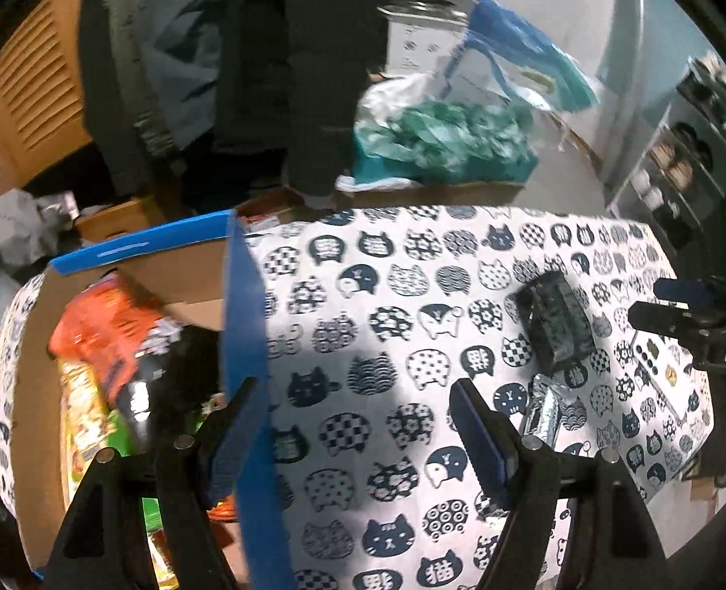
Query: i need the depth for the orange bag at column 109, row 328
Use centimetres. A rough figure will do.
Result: 13
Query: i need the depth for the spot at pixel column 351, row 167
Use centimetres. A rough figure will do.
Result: 43
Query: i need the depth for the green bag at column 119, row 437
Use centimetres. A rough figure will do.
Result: 12
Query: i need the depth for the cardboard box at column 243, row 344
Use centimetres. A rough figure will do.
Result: 18
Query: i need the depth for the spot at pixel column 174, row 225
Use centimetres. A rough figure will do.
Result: 19
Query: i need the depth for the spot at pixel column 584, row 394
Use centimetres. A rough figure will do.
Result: 25
